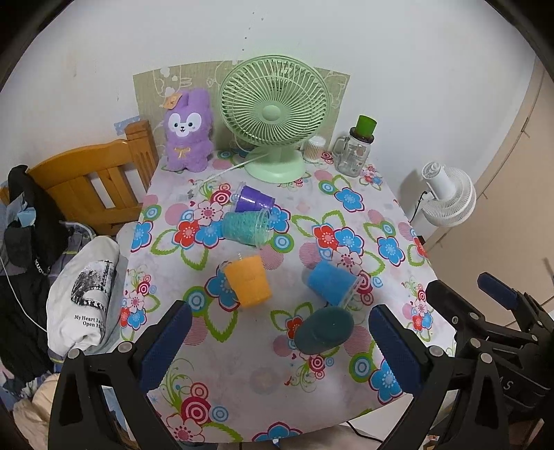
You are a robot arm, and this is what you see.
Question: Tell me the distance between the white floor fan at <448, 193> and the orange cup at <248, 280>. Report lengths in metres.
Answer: 0.839 m

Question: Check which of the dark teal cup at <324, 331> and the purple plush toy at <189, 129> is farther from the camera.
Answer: the purple plush toy

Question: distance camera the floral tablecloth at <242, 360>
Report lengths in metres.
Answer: 0.297 m

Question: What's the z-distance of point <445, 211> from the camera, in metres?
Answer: 0.658 m

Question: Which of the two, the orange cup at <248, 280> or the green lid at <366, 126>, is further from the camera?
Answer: the green lid

